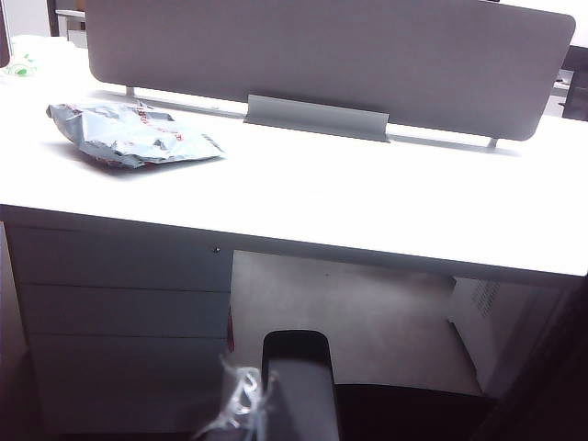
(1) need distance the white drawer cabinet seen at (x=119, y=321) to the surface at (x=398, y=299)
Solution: 112.5 cm
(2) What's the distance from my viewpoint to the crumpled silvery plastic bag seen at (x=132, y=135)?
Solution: 69.4 cm
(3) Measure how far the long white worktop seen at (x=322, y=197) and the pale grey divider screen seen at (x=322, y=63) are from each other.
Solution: 54.8 cm
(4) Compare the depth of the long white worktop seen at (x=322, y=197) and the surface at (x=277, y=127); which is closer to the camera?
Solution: The long white worktop seen at (x=322, y=197)
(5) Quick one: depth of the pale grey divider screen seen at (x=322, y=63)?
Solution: 107.2 cm
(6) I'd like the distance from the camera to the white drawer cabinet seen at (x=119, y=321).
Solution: 90.6 cm
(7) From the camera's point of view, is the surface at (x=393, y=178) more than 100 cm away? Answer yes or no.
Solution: No
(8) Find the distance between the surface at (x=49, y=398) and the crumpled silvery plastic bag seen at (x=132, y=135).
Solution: 73.1 cm
